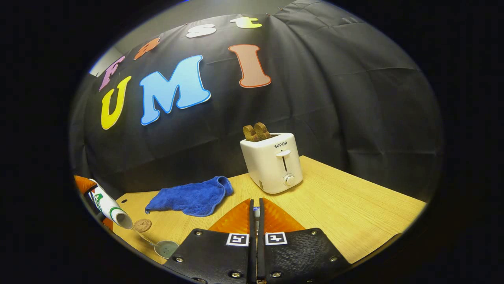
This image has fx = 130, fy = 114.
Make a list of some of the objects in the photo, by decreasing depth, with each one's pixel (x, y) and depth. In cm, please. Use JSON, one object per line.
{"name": "blue cloth", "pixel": [201, 199], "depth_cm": 33.3}
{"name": "white toaster", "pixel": [273, 163], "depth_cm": 29.4}

